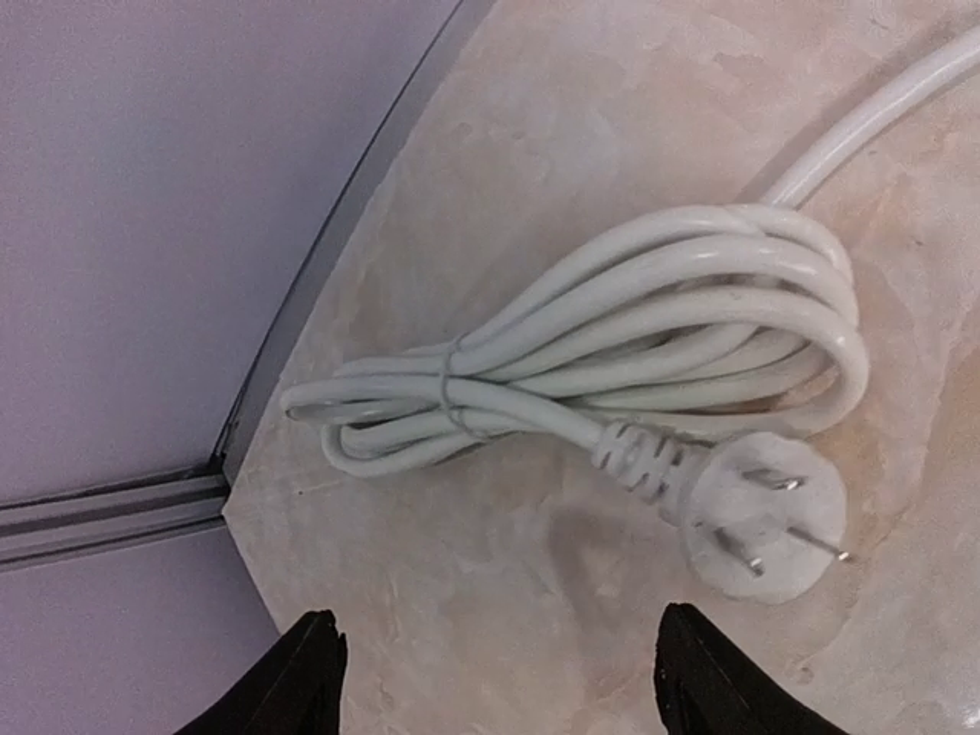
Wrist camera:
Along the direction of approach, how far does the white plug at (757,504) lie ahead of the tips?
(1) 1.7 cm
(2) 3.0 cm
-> 1
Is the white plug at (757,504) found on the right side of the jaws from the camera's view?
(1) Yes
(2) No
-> 1
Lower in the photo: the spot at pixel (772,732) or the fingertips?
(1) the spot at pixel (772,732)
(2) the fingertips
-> 1
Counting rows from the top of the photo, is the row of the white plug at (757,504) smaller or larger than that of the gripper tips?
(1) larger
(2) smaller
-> 2
